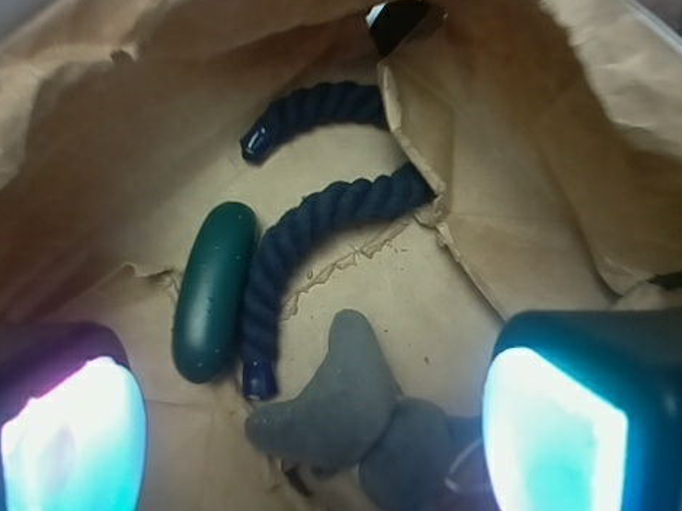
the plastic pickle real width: 2.4cm.
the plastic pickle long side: 7.1cm.
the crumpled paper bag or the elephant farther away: The crumpled paper bag.
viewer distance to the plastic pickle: 18.1cm.
